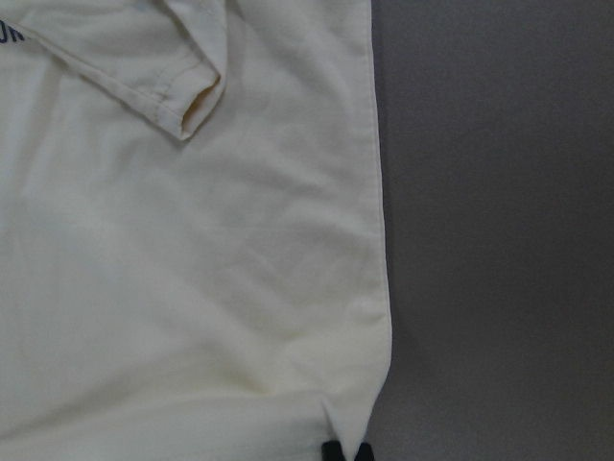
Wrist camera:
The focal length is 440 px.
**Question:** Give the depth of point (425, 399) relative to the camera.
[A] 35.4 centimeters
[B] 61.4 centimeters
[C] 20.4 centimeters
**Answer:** [C]

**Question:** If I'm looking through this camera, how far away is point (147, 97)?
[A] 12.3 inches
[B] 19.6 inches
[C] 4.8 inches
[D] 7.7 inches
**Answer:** [D]

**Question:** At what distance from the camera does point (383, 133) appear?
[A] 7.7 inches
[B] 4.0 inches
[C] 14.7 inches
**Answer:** [A]

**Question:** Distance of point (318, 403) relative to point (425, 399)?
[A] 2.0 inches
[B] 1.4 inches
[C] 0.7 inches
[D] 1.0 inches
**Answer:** [A]

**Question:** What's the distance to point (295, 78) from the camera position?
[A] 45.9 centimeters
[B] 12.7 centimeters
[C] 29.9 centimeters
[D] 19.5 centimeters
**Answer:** [D]

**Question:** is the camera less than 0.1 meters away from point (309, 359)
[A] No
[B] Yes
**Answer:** [A]

